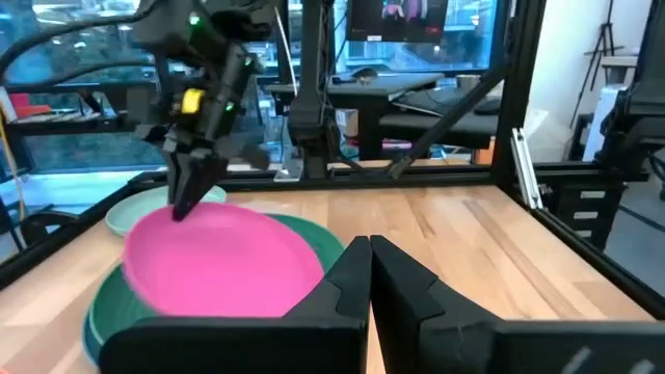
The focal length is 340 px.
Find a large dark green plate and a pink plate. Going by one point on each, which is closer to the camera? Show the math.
Large dark green plate: at (118, 310), depth ≈ 32.4 cm
Pink plate: at (222, 264), depth ≈ 35.7 cm
Compare the depths: 32.4 < 35.7
Closer to the camera: large dark green plate
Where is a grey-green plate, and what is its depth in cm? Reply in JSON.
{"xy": [149, 201], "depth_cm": 59.6}
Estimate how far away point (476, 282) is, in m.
0.379
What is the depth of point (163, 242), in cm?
33.8
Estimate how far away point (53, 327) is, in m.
0.329
